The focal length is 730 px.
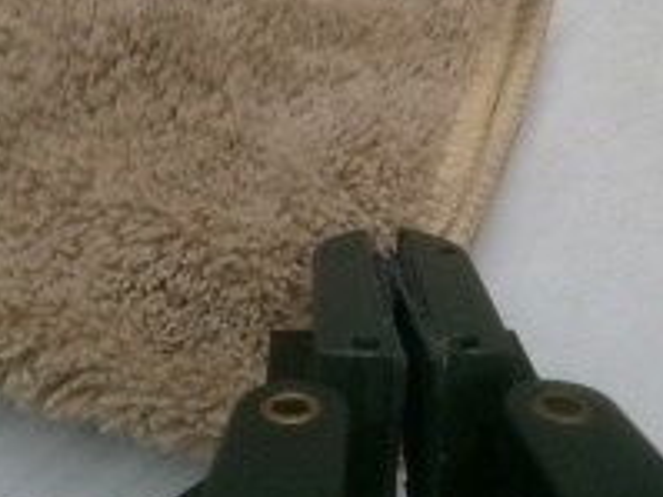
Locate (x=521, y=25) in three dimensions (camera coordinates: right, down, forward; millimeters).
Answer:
(41, -49, 160)

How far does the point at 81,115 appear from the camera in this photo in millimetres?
116

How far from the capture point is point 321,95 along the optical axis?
0.471ft

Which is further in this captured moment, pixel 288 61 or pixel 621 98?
pixel 621 98

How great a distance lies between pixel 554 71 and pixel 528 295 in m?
0.059

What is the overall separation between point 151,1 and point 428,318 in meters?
0.097

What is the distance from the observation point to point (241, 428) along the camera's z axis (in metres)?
0.066

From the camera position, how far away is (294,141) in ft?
0.452

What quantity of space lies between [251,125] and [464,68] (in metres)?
0.046

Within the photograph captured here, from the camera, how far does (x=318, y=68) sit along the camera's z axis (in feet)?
0.478

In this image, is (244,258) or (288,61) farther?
(288,61)

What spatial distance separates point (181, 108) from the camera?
0.137 m

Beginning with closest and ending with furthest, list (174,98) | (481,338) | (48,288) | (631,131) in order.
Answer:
1. (481,338)
2. (48,288)
3. (174,98)
4. (631,131)

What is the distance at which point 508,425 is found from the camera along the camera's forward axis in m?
0.069

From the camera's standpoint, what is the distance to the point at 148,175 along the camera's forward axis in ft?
0.363

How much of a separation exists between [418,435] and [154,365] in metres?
0.037

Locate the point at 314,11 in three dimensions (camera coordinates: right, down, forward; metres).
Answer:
(-0.004, -0.049, 0.150)

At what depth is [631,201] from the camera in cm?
15.7

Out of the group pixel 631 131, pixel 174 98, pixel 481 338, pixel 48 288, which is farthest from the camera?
pixel 631 131

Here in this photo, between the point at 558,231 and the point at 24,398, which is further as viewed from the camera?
the point at 558,231

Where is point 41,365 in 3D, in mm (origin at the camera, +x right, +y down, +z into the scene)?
(-38, 15, 93)

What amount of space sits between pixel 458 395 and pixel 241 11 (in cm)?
10.1

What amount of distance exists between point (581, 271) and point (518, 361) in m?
0.079
